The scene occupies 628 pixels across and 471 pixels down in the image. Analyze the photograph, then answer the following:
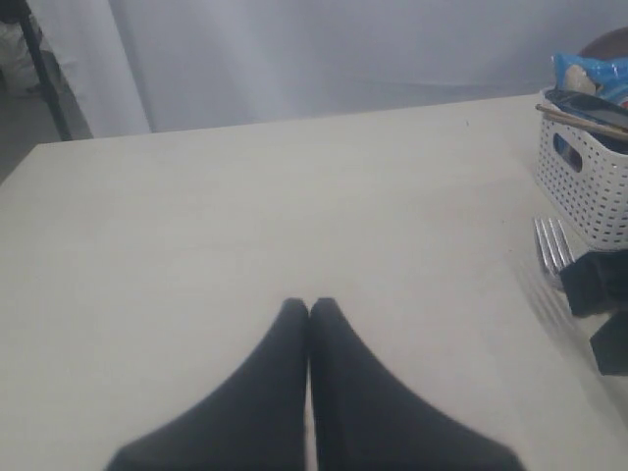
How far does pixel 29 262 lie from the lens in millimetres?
459

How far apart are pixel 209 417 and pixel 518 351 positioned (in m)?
0.306

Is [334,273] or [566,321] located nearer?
[566,321]

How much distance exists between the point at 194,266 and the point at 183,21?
1.668 ft

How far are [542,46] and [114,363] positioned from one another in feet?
2.672

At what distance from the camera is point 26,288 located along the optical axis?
429mm

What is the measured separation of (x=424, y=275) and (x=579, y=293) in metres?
0.124

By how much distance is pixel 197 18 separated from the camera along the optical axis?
30.81 inches

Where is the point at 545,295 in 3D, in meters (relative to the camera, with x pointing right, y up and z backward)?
(0.173, -0.061, -0.362)

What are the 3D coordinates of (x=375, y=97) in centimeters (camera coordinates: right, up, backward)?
(11.5, 21.1, -87.9)

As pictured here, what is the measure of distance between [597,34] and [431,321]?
2.319 feet

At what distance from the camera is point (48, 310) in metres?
0.403

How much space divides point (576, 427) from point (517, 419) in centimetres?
3.1

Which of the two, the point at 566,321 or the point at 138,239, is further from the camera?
the point at 138,239

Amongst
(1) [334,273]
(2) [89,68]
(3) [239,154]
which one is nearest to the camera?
(1) [334,273]

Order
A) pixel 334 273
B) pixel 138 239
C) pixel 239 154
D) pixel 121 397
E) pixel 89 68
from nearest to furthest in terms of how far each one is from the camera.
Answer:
pixel 121 397
pixel 334 273
pixel 138 239
pixel 239 154
pixel 89 68

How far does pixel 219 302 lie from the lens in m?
0.392

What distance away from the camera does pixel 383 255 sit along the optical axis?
0.419m

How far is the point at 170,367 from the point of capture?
0.342 metres

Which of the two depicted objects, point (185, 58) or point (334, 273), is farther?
point (185, 58)

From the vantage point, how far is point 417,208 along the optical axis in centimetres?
47.3

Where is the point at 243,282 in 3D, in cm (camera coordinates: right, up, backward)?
(-5.8, -5.8, -40.9)

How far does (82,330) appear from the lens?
0.382m
